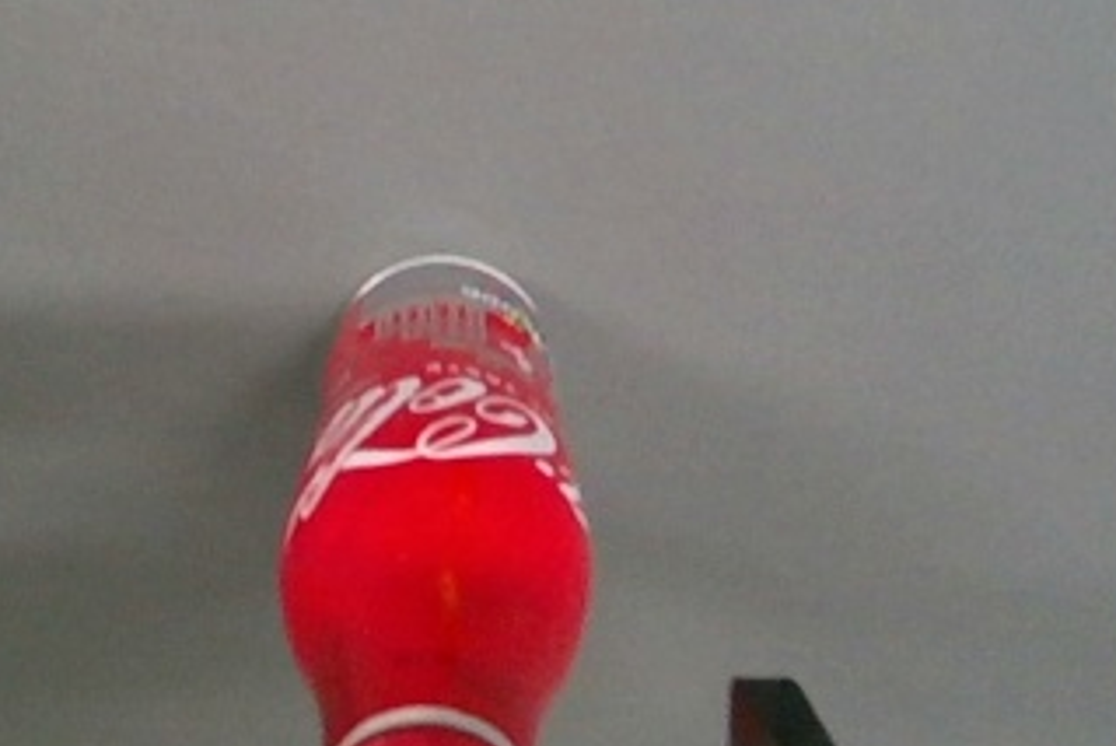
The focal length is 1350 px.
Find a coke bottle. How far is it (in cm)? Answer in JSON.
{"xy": [439, 646], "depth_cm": 18.4}
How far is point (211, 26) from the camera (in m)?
0.310
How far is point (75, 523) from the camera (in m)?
0.342
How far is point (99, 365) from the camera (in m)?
0.331
